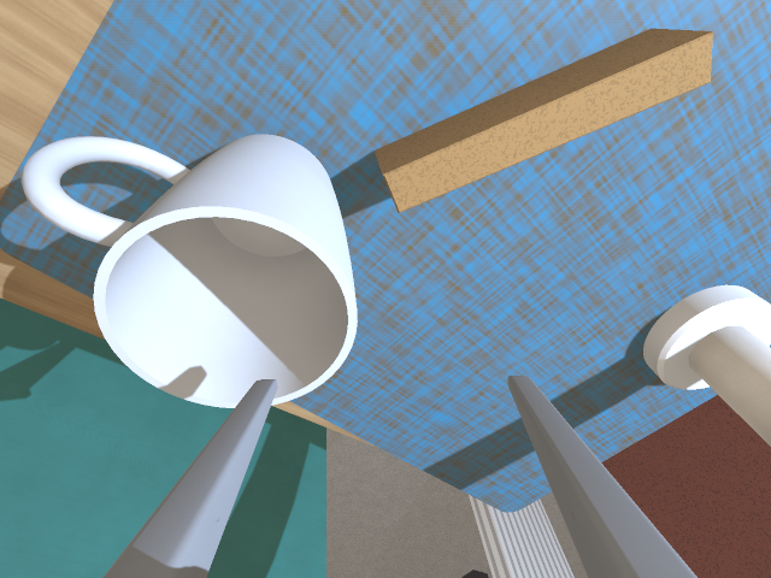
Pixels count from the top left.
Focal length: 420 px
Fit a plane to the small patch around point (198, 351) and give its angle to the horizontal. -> Around 89°
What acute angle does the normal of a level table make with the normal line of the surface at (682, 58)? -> Around 0°
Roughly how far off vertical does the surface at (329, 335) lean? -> Around 1°
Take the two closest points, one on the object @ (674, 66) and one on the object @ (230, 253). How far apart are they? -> Around 2.4 cm
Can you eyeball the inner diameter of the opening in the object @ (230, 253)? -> Around 7.7 cm
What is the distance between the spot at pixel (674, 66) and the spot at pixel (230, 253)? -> Around 22.8 cm
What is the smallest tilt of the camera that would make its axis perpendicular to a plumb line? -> Around 56°
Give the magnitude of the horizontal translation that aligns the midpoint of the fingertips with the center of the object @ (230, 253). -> Around 5.2 cm
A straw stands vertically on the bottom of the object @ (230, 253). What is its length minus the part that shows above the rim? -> Around 10.6 cm
